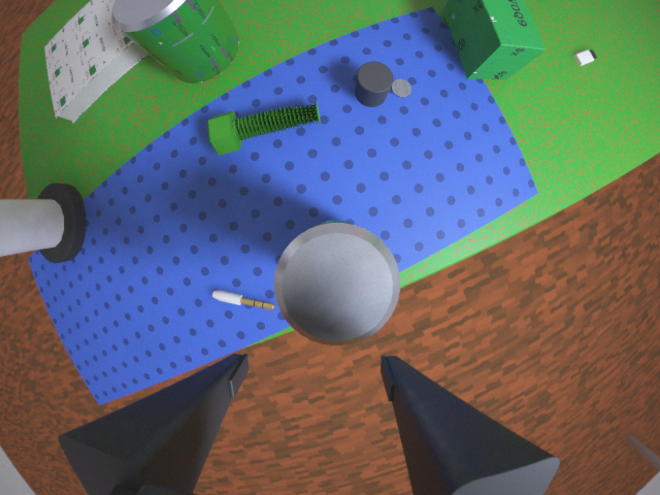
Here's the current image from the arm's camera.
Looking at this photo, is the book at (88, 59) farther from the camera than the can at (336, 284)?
yes

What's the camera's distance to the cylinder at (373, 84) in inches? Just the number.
8.2

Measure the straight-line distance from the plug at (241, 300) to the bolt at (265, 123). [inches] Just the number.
5.8

